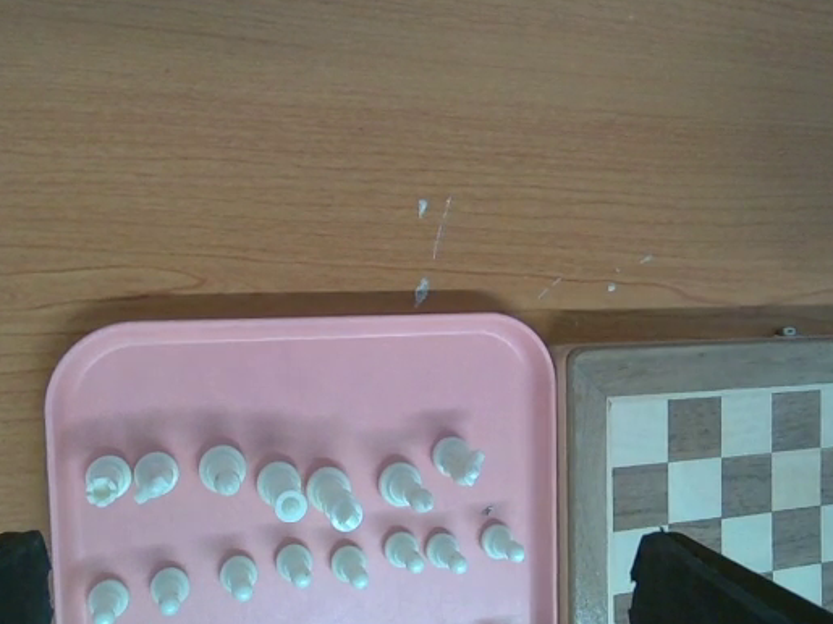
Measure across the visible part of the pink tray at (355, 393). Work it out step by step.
True size ≈ 22.2 cm
Edges: (52, 522), (555, 522)
Size in pixels = 555 - 52 = 503 px
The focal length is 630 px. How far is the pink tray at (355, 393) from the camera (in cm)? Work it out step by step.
Depth = focal length × true size / size in pixels = 630 × 22.2 / 503 = 27.8 cm
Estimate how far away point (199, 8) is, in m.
0.264
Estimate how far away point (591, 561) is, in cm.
28.9
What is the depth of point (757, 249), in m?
0.334
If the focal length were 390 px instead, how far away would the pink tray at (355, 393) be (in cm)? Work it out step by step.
Depth = focal length × true size / size in pixels = 390 × 22.2 / 503 = 17.2 cm
